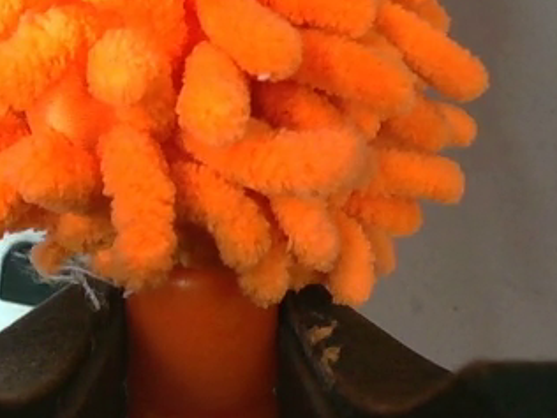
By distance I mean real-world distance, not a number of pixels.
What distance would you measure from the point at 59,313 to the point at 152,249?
0.077 feet

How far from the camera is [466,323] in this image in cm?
26.7

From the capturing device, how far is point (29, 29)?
8.3 cm

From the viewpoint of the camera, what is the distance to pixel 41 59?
0.273 feet

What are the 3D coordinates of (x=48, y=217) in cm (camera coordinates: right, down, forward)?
(-3.2, 0.1, 9.5)

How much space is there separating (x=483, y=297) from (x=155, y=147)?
0.673 ft

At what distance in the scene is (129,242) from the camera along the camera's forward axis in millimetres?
86

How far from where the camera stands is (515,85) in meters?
0.273

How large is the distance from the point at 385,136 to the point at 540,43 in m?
0.188

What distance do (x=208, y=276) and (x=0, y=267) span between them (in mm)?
157

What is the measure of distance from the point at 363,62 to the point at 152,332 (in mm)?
49

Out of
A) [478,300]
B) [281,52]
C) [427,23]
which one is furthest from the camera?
[478,300]

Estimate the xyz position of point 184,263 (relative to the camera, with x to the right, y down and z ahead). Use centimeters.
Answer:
(-1.4, 0.8, 10.0)

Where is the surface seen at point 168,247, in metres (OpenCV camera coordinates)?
(-0.014, 0.005, 0.088)

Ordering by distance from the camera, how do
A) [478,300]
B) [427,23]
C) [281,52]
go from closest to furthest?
1. [281,52]
2. [427,23]
3. [478,300]

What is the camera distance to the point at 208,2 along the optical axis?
0.287ft

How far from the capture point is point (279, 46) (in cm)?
8.6

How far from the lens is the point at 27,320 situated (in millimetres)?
96

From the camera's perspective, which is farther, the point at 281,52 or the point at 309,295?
the point at 309,295

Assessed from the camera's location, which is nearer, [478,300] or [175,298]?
[175,298]

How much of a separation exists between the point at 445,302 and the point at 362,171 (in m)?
0.181

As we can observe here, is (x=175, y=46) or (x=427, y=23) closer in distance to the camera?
(x=175, y=46)

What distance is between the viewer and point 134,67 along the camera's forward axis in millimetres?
83
